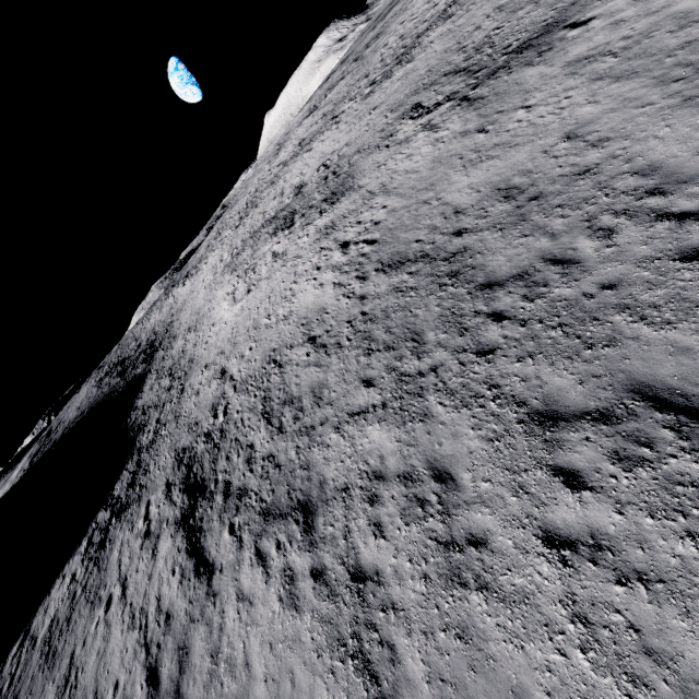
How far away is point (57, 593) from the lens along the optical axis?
60.1 ft

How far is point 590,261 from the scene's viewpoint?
25.8ft

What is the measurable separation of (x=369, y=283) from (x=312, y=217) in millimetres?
12032

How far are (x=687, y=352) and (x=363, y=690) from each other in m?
8.19

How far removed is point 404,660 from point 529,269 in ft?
28.8

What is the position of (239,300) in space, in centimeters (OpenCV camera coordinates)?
(-837, -370, 2664)

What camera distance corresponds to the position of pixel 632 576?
488cm

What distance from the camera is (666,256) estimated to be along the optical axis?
686 centimetres

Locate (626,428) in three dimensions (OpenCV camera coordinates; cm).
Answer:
(460, 132, 581)

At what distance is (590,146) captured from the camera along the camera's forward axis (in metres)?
9.70

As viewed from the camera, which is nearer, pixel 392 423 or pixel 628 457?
pixel 628 457

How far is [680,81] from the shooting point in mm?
8836

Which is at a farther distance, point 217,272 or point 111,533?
point 217,272

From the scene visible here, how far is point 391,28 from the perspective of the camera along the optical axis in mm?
43094

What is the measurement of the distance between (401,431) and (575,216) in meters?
6.97

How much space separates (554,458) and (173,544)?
542 inches

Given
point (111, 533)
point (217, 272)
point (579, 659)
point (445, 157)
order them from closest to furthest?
point (579, 659) < point (445, 157) < point (111, 533) < point (217, 272)

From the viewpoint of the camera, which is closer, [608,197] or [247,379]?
[608,197]

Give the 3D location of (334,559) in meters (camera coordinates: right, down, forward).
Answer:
(-0.35, 4.95, 8.23)

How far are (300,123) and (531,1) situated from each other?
165 ft

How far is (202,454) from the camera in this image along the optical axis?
1603 centimetres

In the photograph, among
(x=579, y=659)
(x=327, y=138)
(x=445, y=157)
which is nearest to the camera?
(x=579, y=659)

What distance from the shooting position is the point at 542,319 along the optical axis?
7902 millimetres
